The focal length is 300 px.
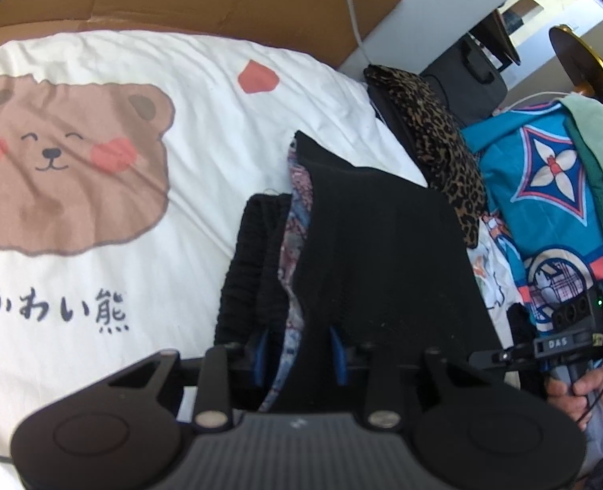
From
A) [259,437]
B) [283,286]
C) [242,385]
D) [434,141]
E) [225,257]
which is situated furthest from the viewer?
[434,141]

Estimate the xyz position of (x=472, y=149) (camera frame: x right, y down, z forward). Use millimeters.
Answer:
(380, -220, 564)

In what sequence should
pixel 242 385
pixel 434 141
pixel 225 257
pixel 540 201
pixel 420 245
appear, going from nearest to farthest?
pixel 242 385 → pixel 225 257 → pixel 420 245 → pixel 434 141 → pixel 540 201

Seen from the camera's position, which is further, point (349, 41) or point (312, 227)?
point (349, 41)

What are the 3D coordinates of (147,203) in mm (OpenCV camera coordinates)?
(-104, -29, 182)

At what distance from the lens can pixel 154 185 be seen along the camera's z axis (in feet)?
0.62

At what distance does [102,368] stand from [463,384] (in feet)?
0.54

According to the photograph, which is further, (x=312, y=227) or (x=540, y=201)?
(x=540, y=201)

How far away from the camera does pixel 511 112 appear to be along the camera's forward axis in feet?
1.57

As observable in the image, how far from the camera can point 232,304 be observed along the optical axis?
0.547 feet

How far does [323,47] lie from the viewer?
0.43 m

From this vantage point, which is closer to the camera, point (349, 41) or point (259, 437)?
point (259, 437)

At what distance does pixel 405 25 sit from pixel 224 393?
0.61m

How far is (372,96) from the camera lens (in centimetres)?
45.8

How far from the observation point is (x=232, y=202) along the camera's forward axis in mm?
222

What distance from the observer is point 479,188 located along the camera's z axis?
0.45 metres

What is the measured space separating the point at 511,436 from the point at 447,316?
0.20 m

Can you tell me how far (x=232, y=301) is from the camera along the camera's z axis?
0.551 ft

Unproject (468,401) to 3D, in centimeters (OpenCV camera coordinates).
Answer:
(4.2, 3.8, 5.8)

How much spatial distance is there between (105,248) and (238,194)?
11.0 centimetres

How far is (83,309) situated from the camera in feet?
0.43

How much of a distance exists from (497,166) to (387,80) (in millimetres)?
304

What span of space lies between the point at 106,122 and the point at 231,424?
0.24 metres
